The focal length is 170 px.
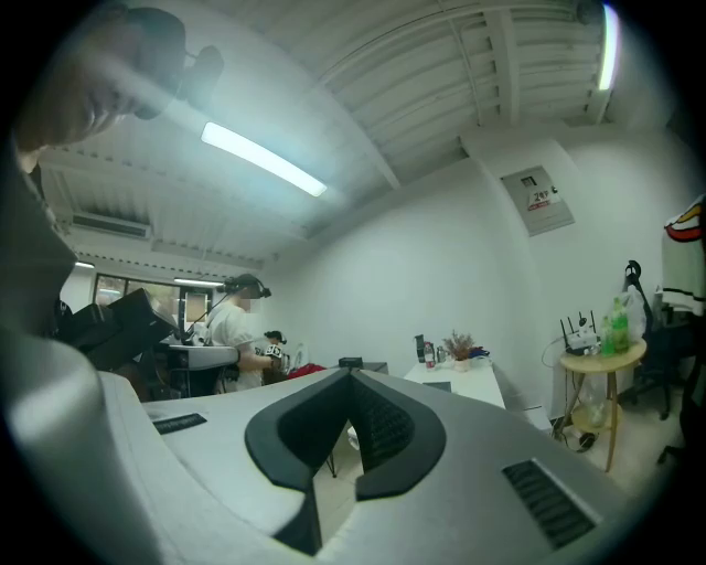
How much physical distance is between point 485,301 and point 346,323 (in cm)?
175.7

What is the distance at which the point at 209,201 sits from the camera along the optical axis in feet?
6.30

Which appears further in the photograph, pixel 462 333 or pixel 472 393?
pixel 462 333

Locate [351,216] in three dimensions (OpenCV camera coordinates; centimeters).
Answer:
(1.5, -112.4, 260.7)

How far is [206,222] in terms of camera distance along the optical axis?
7.731 feet

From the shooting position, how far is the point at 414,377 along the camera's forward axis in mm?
1159

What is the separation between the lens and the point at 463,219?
5.276ft

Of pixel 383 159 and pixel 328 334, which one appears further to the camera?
pixel 328 334

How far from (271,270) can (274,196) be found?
6.807ft

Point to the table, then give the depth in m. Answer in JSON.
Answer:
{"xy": [464, 382], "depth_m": 0.858}

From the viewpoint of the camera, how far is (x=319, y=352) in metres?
2.62

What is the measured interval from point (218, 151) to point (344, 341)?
9.718 ft

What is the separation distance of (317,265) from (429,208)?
2.00 metres

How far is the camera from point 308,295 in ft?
9.70

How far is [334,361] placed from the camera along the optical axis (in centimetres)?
241.6

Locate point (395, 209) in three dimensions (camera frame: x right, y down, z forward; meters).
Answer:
(0.622, -1.061, 2.152)

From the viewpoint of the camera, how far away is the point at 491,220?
142.4 centimetres

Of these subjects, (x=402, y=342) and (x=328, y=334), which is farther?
(x=328, y=334)
